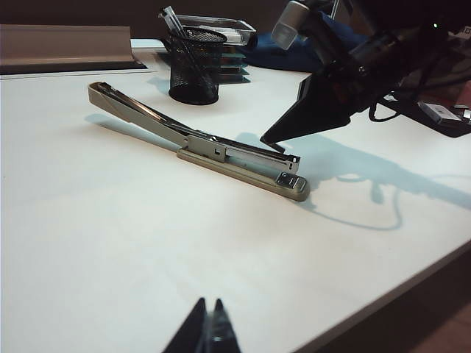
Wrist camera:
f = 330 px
Q: Operator question: is the stapler near (267,169) on the right of the gripper? Return a boolean.
A: True
Q: How far ahead of the fingertips, along the approach axis, is the stapler near (267,169), in cm? A rough figure will do.
A: ~28 centimeters
